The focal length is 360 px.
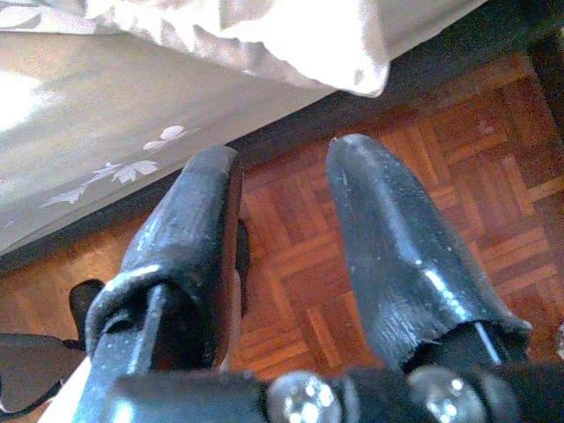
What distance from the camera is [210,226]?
0.06m

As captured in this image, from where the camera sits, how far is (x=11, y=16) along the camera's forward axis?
0.21 m

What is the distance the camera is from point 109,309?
62 mm

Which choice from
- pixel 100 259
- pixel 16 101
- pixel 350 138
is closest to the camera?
pixel 350 138

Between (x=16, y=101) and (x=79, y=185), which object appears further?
(x=79, y=185)

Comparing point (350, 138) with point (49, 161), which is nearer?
point (350, 138)

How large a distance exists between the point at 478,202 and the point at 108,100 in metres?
0.78

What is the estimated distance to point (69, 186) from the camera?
11.90 inches

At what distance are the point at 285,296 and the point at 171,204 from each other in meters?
0.75

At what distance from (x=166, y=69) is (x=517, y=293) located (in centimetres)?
88.4

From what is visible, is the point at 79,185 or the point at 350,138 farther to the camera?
the point at 79,185

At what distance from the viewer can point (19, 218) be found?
319mm

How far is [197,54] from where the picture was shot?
203 millimetres

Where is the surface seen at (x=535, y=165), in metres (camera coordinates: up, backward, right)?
(0.093, -0.764, 0.554)

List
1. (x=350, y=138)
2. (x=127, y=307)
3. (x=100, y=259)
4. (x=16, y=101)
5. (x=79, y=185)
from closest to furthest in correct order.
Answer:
(x=127, y=307)
(x=350, y=138)
(x=16, y=101)
(x=79, y=185)
(x=100, y=259)

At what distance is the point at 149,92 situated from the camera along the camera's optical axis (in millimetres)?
248

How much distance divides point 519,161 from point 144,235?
0.89 metres

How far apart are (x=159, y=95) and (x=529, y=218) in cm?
83.6

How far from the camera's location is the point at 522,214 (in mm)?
780

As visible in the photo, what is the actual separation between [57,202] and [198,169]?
12.45 inches

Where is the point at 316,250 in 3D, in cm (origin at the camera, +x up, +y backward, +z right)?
(-9.5, -77.8, 7.8)

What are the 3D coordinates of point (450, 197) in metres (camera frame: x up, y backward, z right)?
(0.022, -0.781, 0.376)

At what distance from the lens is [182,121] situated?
0.29m
